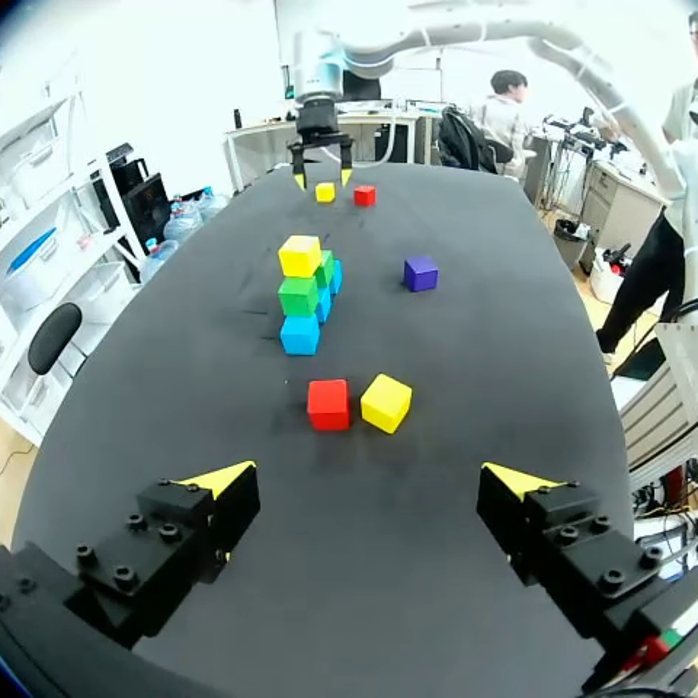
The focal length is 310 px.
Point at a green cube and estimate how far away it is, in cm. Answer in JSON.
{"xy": [297, 291], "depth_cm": 27.5}
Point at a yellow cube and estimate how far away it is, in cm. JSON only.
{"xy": [384, 403], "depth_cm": 23.5}
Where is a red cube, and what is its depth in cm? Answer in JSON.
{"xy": [329, 406], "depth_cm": 23.6}
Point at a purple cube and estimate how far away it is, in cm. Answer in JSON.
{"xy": [419, 268], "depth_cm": 34.4}
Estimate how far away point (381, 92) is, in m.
2.113
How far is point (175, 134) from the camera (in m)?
1.602
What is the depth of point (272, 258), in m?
0.429
